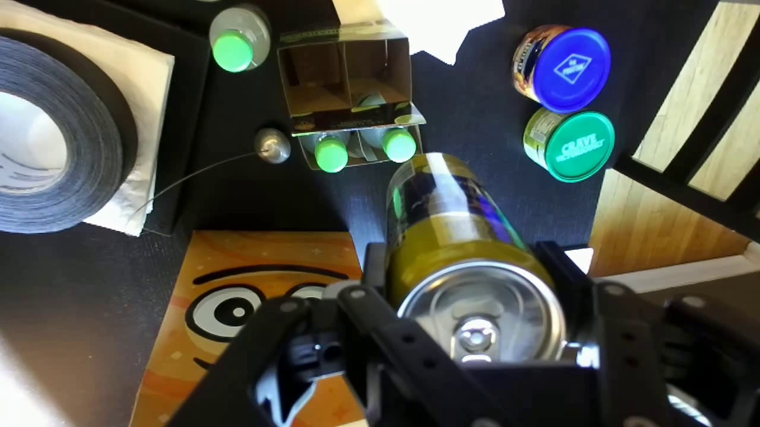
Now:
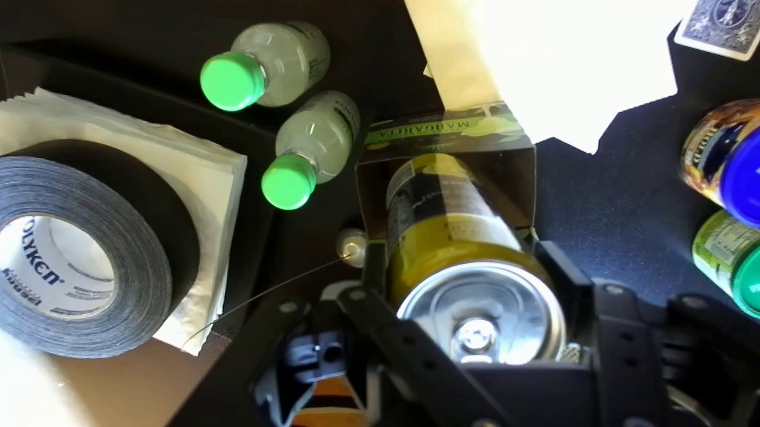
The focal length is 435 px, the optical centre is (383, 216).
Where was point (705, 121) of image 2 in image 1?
[524, 40]
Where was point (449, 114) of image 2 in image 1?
[345, 25]
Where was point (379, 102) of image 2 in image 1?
[287, 17]
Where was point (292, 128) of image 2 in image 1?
[224, 19]
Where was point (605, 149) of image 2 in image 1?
[460, 61]
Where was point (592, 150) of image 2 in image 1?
[452, 62]
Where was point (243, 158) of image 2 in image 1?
[171, 57]
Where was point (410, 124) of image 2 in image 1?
[315, 30]
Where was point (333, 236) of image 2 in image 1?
[251, 139]
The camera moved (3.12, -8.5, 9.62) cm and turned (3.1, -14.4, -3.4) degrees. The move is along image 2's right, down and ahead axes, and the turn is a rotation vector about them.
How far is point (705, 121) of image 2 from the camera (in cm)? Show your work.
Match in image 1: (524, 40)
Lens distortion: small
With the camera's turn undone = (524, 40) rotated by (-3.1, 14.4, 3.4) degrees = (665, 59)
Shift in y = 59 − 121 = -62 px
Pixels from centre = 59 − 216 = -157 px
Depth = (focal length × move down − pixels from centre × move ahead) / shift = (435 × (-8.5) − (-157) × 9.62) / (-62) = (-3697.5 − (-1510.34)) / (-62) = -2187.16 / (-62) = 35.3 cm
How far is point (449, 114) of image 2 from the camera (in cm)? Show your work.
Match in image 1: (345, 25)
Lens distortion: small
With the camera's turn undone = (345, 25) rotated by (-3.1, 14.4, 3.4) degrees = (465, 52)
Shift in y = 52 − 114 = -62 px
Pixels from centre = 52 − 216 = -164 px
Depth = (focal length × move down − pixels from centre × move ahead) / shift = (435 × (-8.5) − (-164) × 9.62) / (-62) = (-3697.5 − (-1577.68)) / (-62) = -2119.82 / (-62) = 34.2 cm
